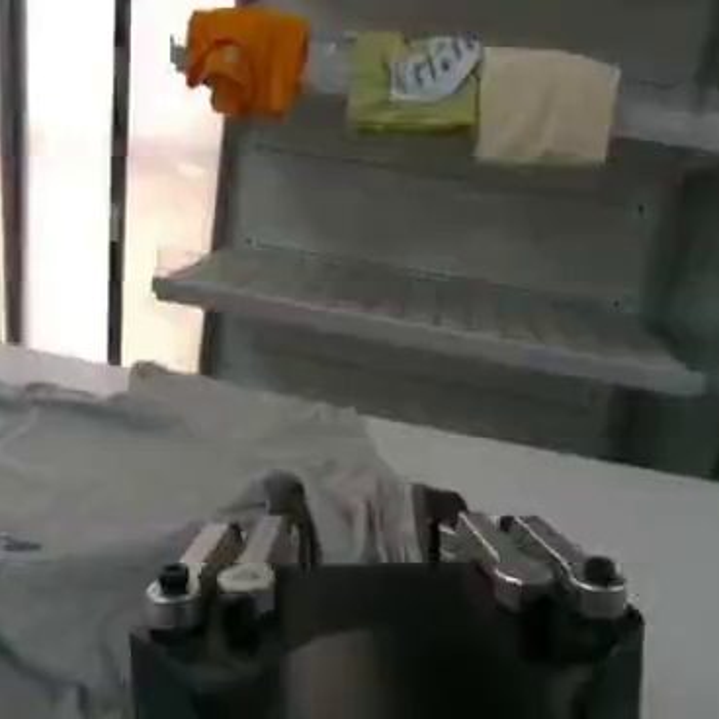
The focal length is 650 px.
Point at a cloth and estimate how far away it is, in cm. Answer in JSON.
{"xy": [548, 88], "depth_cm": 91.2}
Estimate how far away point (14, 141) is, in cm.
170.1
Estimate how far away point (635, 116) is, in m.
0.91
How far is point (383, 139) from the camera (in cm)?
130.7
